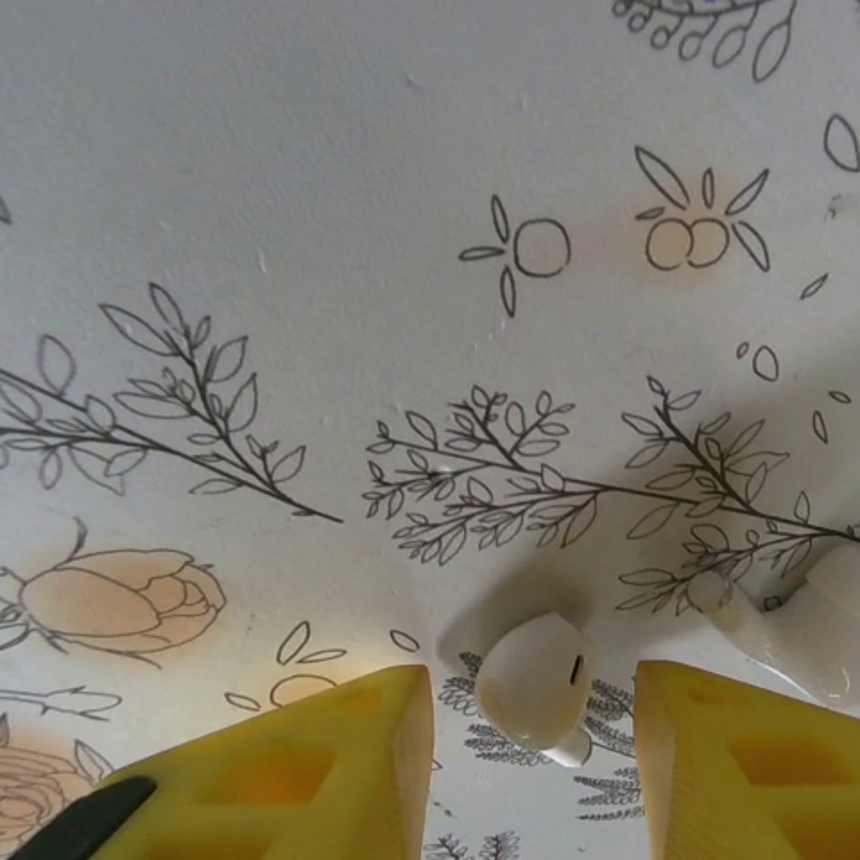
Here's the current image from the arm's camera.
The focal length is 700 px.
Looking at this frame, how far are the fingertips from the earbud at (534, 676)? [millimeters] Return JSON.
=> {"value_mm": 8}
